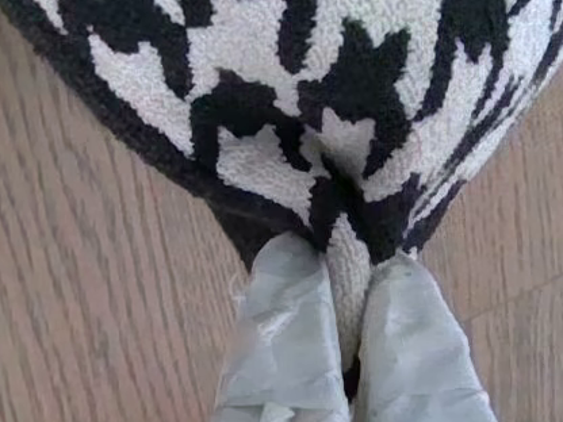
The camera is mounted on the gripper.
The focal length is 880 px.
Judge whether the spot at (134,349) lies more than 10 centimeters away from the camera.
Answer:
yes
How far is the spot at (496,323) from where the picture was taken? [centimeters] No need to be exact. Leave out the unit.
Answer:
40
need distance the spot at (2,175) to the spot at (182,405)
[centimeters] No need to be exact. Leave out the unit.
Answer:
11
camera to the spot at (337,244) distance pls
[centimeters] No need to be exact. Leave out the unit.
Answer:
11
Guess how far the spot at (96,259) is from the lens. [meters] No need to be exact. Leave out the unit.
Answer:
0.29
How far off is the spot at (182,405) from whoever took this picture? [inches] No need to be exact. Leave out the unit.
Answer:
13
